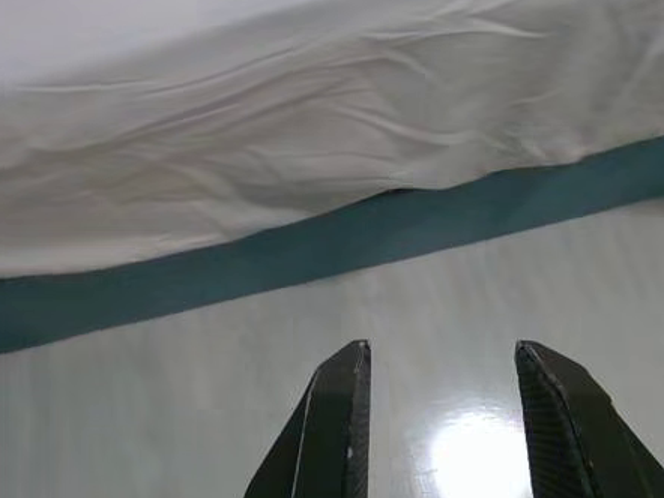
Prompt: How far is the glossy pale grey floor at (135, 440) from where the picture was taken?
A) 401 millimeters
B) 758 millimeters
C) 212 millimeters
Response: B

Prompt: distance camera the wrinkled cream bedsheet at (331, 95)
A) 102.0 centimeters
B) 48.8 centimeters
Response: B

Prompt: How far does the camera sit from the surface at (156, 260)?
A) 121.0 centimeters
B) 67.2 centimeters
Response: B

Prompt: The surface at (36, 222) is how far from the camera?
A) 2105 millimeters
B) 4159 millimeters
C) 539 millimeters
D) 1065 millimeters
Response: C

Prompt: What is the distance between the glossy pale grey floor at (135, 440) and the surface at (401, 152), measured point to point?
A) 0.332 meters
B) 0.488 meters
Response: B

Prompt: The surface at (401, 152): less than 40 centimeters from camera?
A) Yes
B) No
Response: B

